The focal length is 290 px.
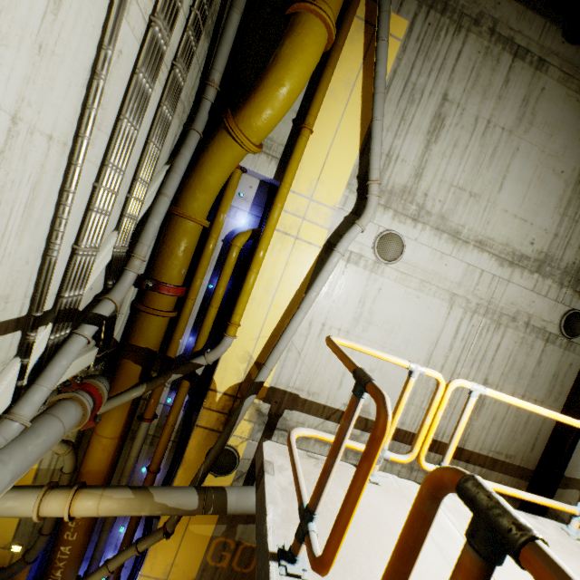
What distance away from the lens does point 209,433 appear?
696 cm

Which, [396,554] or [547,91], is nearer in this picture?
[396,554]

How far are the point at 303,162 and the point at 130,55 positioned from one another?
12.4ft

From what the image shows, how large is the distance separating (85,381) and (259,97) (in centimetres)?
596

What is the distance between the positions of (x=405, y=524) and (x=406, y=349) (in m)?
6.80

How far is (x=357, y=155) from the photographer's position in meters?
6.72

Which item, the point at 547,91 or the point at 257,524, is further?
the point at 547,91

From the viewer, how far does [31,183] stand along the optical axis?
2805 millimetres

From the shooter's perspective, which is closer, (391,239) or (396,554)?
(396,554)

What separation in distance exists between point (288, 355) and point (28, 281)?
5.03m

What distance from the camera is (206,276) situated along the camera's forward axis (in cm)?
702

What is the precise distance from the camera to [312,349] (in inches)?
278

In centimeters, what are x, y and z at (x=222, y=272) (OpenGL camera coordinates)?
(-155, 41, -667)

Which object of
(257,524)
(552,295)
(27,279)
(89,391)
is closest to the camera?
(257,524)

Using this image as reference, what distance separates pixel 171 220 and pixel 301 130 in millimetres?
3347

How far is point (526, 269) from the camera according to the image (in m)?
7.56

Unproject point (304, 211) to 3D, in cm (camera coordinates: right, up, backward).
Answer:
(32, 181, -670)

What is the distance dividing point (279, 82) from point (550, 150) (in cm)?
708

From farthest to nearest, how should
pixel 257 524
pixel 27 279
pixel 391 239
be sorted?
1. pixel 391 239
2. pixel 27 279
3. pixel 257 524

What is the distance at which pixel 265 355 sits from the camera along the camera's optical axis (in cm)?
693

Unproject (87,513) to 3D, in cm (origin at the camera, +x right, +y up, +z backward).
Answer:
(-389, -429, -557)

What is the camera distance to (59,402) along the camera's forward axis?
442 cm

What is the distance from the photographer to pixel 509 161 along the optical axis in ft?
23.6
